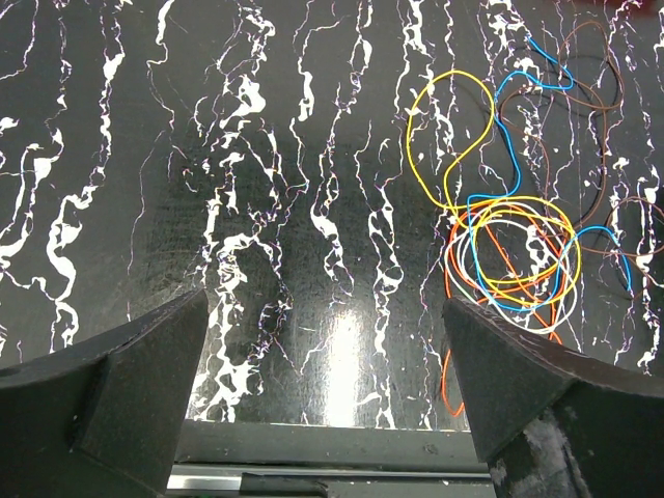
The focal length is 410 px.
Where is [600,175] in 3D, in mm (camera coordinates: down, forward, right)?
(-84, 435, 290)

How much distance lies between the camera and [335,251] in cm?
37.0

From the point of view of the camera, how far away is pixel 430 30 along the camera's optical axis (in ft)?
1.40

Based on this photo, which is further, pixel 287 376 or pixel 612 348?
pixel 612 348

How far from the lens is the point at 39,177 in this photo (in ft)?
1.10

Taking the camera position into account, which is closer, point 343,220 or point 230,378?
point 230,378

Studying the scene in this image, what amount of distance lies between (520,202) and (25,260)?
452mm

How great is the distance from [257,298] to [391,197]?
0.16 metres

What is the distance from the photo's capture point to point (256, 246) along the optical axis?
359 mm

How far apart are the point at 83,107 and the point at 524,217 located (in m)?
0.43

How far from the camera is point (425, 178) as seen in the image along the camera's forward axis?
1.306 feet

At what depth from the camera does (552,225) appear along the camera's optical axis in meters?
0.41

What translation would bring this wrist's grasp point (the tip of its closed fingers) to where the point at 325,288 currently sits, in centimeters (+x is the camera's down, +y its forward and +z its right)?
(1.3, 21.4, -0.5)

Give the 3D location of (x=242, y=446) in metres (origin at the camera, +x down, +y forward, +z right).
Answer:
(0.165, 0.341, -0.077)

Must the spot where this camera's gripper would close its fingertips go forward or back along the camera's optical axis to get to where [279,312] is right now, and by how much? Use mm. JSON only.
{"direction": "forward", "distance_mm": 204}

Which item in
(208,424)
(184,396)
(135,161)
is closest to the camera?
(184,396)

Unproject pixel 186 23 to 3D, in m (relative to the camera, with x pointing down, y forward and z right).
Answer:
(-0.219, 0.381, -0.140)

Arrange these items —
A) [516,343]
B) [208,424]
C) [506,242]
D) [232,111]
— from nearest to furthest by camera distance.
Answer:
[516,343] → [208,424] → [232,111] → [506,242]

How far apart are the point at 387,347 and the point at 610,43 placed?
1.451 feet

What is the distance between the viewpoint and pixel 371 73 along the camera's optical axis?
40.7cm

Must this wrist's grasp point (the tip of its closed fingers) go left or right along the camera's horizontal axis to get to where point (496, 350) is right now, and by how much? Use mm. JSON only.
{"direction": "right", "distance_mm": 42}

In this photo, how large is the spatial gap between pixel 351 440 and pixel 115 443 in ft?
0.99

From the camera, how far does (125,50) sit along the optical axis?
36.7 centimetres

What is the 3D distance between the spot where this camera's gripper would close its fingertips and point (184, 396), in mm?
57

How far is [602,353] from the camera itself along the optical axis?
40.1 cm

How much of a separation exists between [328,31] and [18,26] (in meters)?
0.28
